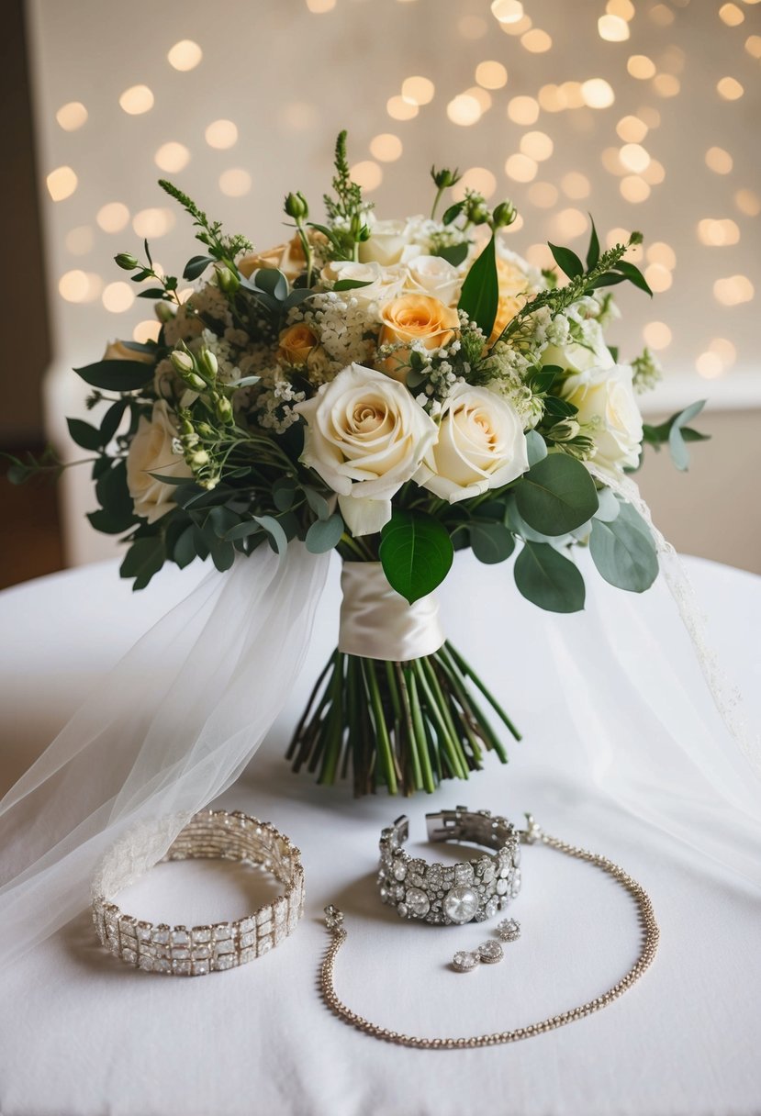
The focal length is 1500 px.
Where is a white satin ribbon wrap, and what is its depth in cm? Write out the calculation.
Position in the image: (384, 618)
Endpoints: (341, 585), (433, 652)
Apparent span = √((433 - 341)² + (652 - 585)²) = 114 px
Physical span ≈ 5.2 cm
Depth = focal length × physical span / apparent span = 1500 × 5.2 / 114 = 68.4 cm
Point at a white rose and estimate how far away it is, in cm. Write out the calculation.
Position in the image: (365, 442)
Endpoints: (361, 366), (369, 533)
Apparent span = √((369 - 361)² + (533 - 366)²) = 167 px
Physical span ≈ 6.8 cm
Depth = focal length × physical span / apparent span = 1500 × 6.8 / 167 = 61.1 cm
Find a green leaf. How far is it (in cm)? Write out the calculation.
Position in the image: (482, 290)
Endpoints: (485, 334), (492, 233)
Apparent span = √((492 - 485)² + (334 - 233)²) = 101 px
Physical span ≈ 4.3 cm
Depth = focal length × physical span / apparent span = 1500 × 4.3 / 101 = 63.9 cm
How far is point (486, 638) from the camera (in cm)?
84.5
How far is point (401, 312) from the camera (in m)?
0.63
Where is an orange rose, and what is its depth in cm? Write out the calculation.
Position in the image: (414, 329)
Endpoints: (379, 365), (442, 303)
Apparent span = √((442 - 379)² + (365 - 303)²) = 88 px
Physical span ≈ 3.7 cm
Depth = focal length × physical span / apparent span = 1500 × 3.7 / 88 = 63.1 cm
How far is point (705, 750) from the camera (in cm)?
70.6
